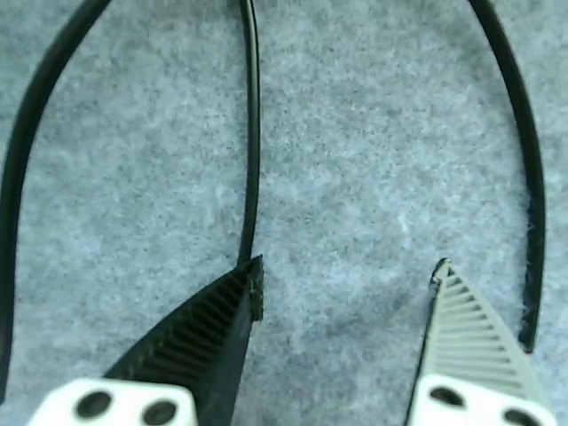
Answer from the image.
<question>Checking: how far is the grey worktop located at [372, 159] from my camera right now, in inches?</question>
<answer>The grey worktop located at [372, 159] sits about 4.8 inches away.</answer>
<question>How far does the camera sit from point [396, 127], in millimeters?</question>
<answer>120 millimeters or so.</answer>
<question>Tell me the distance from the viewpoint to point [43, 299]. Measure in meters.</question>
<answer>I'd estimate 0.118 meters.</answer>
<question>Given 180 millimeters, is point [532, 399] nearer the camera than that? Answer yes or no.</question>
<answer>yes</answer>
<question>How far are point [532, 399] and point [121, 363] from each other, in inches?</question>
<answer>About 3.1 inches.</answer>
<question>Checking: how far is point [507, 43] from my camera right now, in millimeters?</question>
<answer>Around 112 millimeters.</answer>
